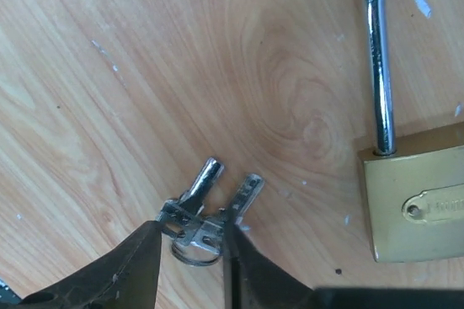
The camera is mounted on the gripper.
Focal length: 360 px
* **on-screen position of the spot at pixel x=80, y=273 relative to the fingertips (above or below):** Below.
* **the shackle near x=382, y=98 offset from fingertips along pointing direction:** 1.4 centimetres.
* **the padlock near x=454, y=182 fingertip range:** 9.6 centimetres.
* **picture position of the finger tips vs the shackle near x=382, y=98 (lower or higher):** Lower.
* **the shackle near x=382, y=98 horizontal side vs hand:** Right.
